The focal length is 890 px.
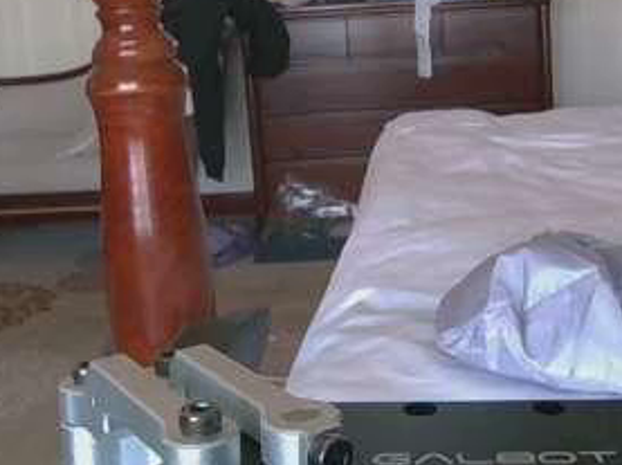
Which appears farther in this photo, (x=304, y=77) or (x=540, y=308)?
(x=304, y=77)

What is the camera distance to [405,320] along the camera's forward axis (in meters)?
0.735

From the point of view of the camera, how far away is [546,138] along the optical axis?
1.567 metres

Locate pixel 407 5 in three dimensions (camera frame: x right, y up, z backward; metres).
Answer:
(0.361, 0.847, -3.226)

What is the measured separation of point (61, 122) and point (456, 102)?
1694 mm

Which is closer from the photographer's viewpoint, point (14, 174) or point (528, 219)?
point (528, 219)

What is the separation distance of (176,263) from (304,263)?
7.652 ft

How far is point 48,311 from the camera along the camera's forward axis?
2.902 metres

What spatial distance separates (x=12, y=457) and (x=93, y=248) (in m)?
1.650

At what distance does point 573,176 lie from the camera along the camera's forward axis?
3.992ft

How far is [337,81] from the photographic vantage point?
10.974 feet

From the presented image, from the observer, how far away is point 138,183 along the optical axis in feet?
2.641

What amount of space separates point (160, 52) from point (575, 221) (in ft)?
1.548

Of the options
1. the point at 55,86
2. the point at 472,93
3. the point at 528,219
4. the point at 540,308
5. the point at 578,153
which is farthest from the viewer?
the point at 55,86

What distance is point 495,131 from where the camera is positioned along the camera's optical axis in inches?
65.38

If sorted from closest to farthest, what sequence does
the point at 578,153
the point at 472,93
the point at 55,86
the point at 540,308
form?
the point at 540,308 < the point at 578,153 < the point at 472,93 < the point at 55,86

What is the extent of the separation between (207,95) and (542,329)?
8.542 ft

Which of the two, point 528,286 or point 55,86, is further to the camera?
point 55,86

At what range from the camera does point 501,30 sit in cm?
321.2

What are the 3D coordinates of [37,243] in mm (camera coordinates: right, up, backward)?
(-1084, -34, -3725)

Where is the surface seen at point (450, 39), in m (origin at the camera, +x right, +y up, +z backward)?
(0.524, 0.725, -3.243)

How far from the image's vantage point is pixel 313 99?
3.379 m

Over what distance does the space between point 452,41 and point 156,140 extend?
2610mm
